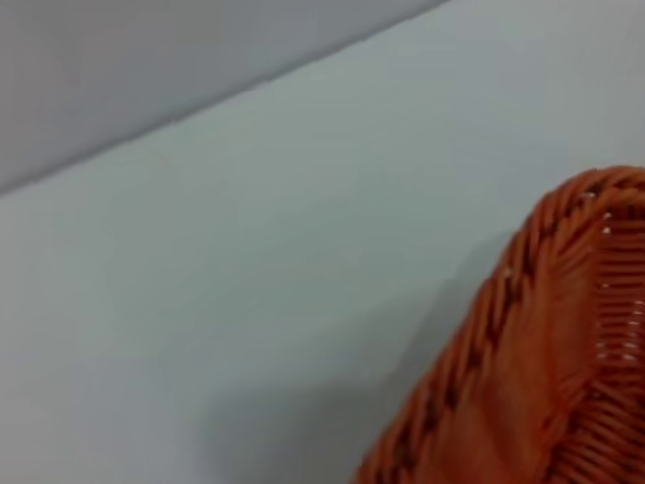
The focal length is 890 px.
In this picture, how far from the camera is pixel column 493, row 386? (in mm)
Answer:
~281 mm
Distance, pixel column 493, row 386 to pixel column 134, row 35? (in mm)
Answer:
~228 mm
Work out which of pixel column 524, row 279 and pixel column 208, row 200 is closer to the camera.
Answer:
pixel column 524, row 279
Please report the distance between the lens and pixel column 203, row 9. (in mm)
Answer:
~407 mm
How far back from the lens is pixel column 104, row 82? (in mm)
Answer:
~415 mm
